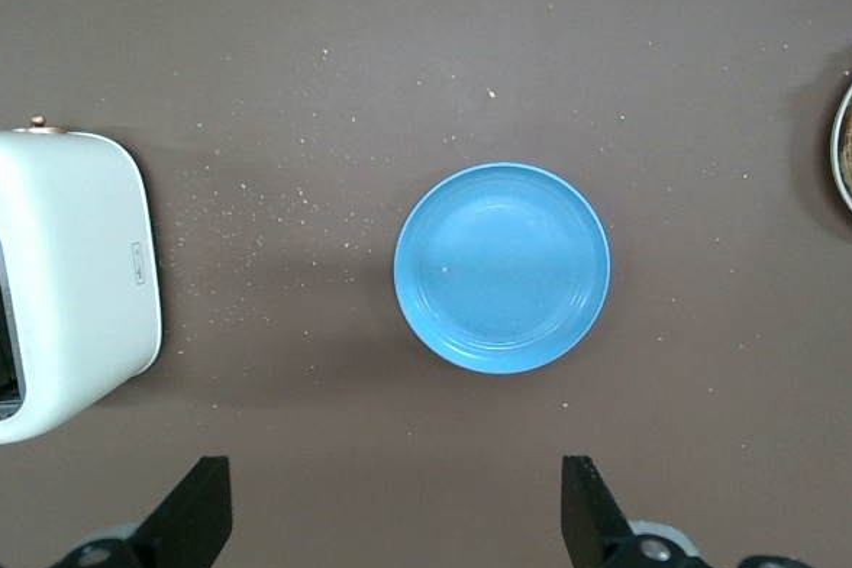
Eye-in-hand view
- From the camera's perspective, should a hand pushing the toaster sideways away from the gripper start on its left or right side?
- Right.
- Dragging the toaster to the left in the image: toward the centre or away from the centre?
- Away from the centre.
